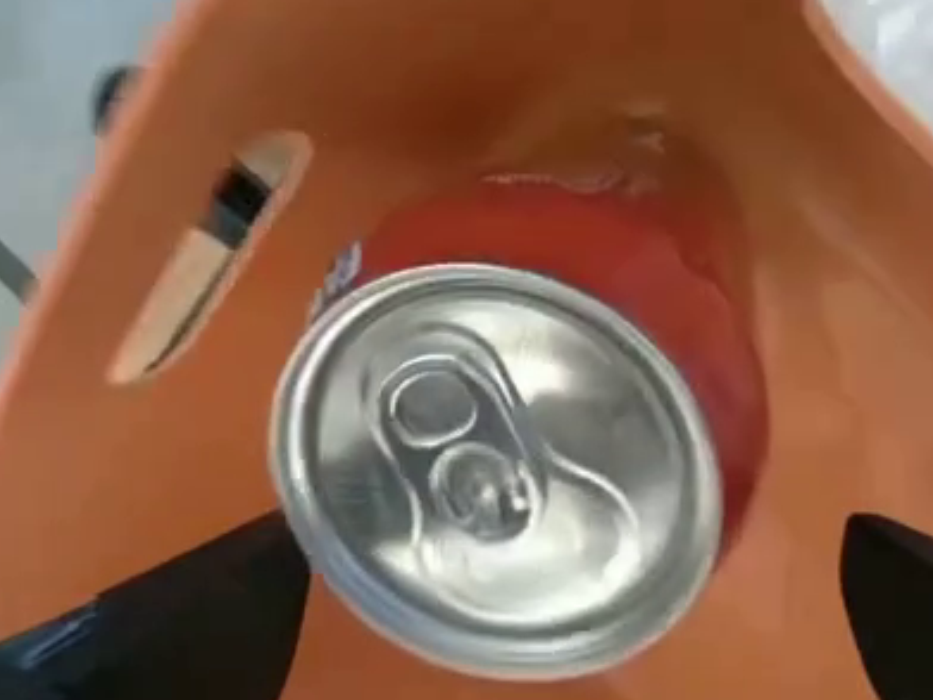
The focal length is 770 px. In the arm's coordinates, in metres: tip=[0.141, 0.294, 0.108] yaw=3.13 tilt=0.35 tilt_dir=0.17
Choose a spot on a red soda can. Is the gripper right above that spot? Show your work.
Red soda can: pixel (524, 448)
Going straight down, the gripper lands at: (554, 553)
Offset right in the image ≈ -0.001 m
Offset up in the image ≈ 0.021 m
Image right, in the arm's axes = (cos(yaw), sin(yaw)) = (cos(3.13), sin(3.13)) = (-1.000, 0.012)
Image up, in the arm's axes = (-sin(yaw), cos(yaw)) = (-0.012, -1.000)
Move = offset right × image right + offset up × image up = -0.001 × (-1.000, 0.012) + 0.021 × (-0.012, -1.000) = (0.001, -0.021) m
New position = tip + move = (0.141, 0.294) + (0.001, -0.021) = (0.142, 0.273) m
Length of the move = √(0.001² + (-0.021)²) = 0.021 m
Lined up (within 0.02 m)? 0.021 ≥ 0.02, so no
